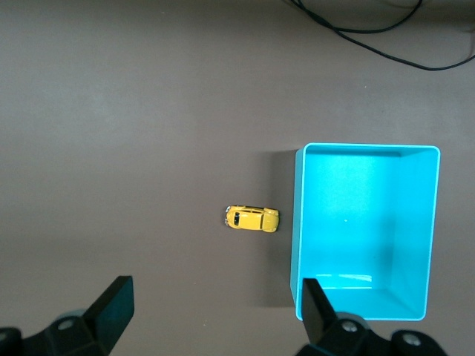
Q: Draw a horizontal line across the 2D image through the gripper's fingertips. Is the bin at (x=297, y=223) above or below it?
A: The bin at (x=297, y=223) appears above the gripper's fingertips in the 2D image.
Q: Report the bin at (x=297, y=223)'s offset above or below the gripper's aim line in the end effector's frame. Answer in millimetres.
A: It's 65 millimetres down in the gripper's frame.
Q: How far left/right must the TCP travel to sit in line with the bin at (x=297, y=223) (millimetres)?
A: Close to 122 millimetres to the right.
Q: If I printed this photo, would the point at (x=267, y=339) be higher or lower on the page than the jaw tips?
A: In the photo, the point at (x=267, y=339) appears lower than the jaw tips.
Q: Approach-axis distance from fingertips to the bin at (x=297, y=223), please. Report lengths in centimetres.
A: Roughly 36.3 centimetres.
